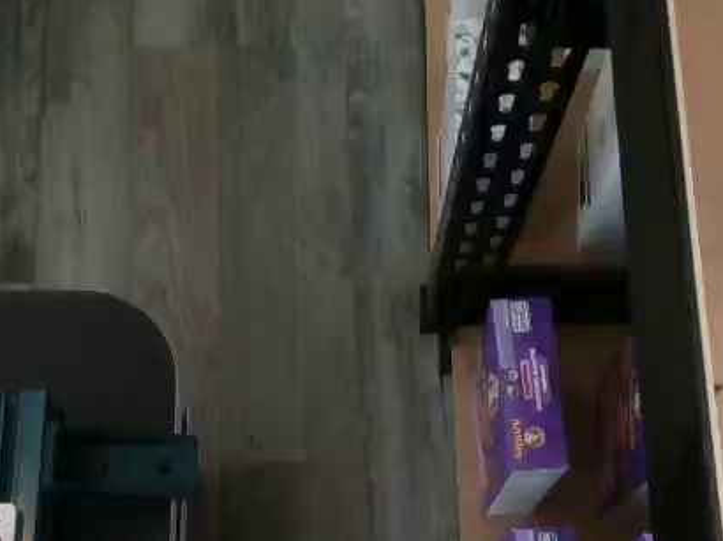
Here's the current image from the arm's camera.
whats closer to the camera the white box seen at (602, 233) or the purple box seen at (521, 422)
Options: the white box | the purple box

the purple box

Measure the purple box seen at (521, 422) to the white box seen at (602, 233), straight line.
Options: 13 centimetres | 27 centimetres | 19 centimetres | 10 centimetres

27 centimetres

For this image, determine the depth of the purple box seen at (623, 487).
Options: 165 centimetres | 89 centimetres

89 centimetres

